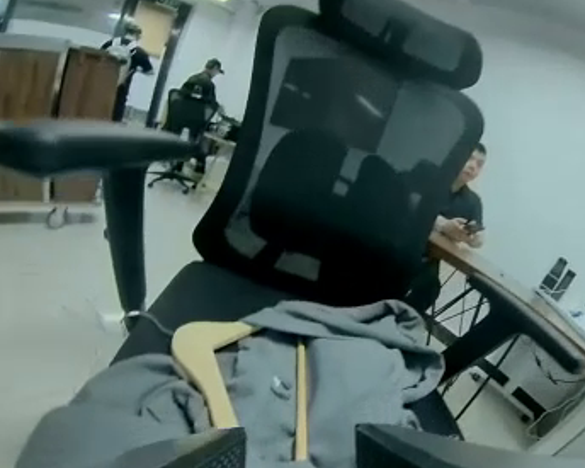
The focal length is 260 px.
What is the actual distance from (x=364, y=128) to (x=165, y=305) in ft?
1.522

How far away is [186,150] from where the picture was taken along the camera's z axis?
0.282 m

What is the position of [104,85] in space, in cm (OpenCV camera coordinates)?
(-96.4, -83.3, 114.7)

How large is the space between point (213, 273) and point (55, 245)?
125.8 cm

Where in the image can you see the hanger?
[204, 359]

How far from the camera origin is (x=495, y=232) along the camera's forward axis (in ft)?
4.872

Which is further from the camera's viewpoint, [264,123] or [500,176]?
[500,176]

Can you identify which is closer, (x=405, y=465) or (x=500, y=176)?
(x=405, y=465)

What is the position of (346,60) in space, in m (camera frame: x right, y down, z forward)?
(0.100, -0.336, 0.465)

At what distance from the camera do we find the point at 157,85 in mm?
3467

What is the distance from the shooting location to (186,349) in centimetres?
24.3

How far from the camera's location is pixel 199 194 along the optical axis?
2.705m

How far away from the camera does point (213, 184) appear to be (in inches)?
109.39

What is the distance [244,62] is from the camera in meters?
3.347

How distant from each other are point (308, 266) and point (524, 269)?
1677 mm

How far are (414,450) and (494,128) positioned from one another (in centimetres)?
216.7

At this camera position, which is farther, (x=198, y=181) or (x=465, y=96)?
(x=198, y=181)

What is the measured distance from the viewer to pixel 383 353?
1.027 feet
